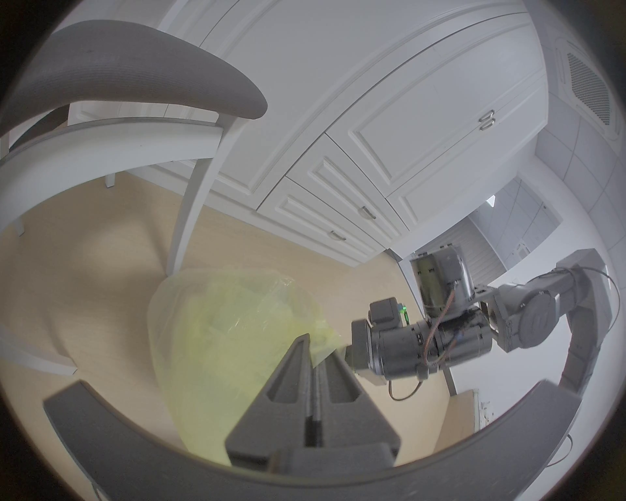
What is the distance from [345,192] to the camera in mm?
622

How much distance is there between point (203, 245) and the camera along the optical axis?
0.47m

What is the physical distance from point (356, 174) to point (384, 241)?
51.8cm

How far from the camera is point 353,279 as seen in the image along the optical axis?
1.06m

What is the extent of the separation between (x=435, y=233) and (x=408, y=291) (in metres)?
0.94

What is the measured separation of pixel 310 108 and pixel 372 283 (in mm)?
1196

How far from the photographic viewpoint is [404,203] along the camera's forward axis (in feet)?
2.40

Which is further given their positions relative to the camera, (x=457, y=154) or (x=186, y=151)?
(x=457, y=154)

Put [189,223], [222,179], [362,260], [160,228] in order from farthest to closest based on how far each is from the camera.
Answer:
1. [362,260]
2. [222,179]
3. [160,228]
4. [189,223]

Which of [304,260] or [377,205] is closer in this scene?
[377,205]

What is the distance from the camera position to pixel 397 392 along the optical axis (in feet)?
2.32

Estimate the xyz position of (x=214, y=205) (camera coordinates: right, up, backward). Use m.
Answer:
(-0.363, 0.167, -0.558)

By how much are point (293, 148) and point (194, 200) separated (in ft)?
1.16

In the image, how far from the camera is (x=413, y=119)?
41.2 centimetres

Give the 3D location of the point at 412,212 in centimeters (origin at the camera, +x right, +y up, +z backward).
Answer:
(51.7, 19.9, -79.1)

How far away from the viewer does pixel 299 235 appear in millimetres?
785

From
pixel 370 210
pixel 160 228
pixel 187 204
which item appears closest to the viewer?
pixel 187 204

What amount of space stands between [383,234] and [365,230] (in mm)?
143

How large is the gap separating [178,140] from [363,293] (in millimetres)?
1125

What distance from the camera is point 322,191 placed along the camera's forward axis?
23.63 inches

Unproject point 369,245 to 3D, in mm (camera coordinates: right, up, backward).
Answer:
(327, 35, -952)

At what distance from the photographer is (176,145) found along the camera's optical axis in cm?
11.3
